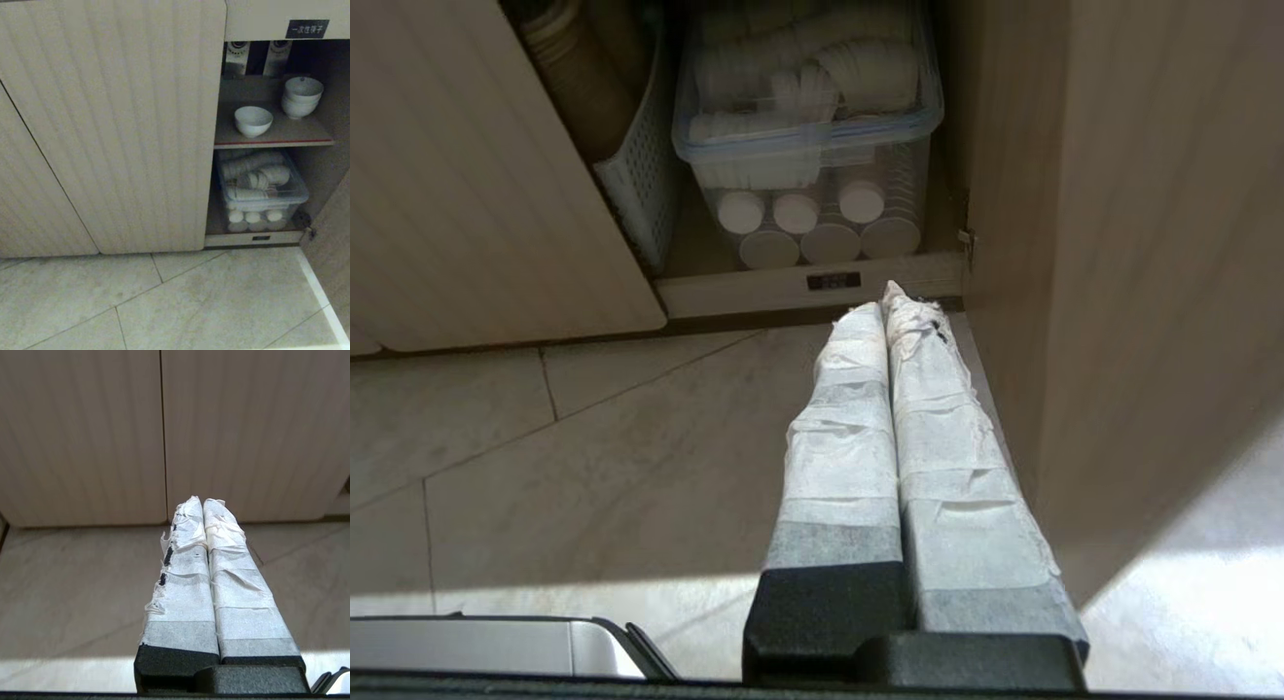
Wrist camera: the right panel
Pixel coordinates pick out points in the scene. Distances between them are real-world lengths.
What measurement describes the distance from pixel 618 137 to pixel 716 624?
0.574m

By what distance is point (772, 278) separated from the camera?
0.818 m

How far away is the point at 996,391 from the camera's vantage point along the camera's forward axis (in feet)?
2.311

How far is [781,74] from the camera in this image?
2.424 feet

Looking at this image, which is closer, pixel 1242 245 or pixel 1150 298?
pixel 1242 245

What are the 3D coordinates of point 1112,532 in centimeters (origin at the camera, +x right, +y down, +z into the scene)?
(20.5, 12.7, 42.5)

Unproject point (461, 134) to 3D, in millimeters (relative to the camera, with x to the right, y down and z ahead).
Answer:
(-332, -203, 589)

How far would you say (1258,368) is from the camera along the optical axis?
24.1cm

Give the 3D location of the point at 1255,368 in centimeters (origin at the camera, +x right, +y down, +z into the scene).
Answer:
(17.6, 0.8, 24.2)

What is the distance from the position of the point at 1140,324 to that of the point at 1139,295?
16 mm

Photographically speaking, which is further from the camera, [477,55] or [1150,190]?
[477,55]

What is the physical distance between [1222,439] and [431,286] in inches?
32.97

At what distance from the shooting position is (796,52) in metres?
0.772

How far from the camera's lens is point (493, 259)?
73.9 cm

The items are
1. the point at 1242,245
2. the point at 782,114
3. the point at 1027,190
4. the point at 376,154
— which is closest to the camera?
the point at 1242,245

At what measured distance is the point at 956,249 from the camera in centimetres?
78.1

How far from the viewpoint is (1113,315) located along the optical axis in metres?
0.364

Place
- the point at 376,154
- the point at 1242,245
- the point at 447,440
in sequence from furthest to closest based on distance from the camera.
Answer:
the point at 447,440 > the point at 376,154 > the point at 1242,245

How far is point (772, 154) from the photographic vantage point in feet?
2.191

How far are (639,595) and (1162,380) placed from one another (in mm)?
609

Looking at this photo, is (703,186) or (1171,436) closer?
(1171,436)

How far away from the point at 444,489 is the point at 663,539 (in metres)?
0.319

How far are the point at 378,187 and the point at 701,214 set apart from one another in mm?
385
